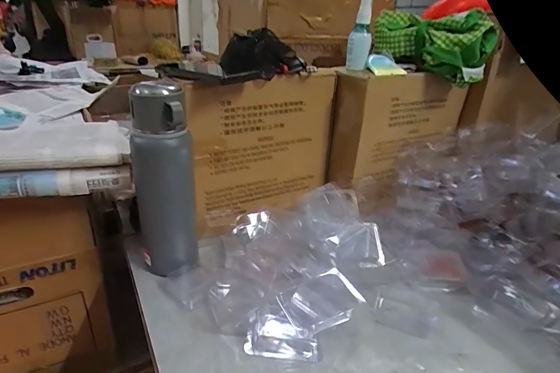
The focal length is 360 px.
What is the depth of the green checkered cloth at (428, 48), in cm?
64.1
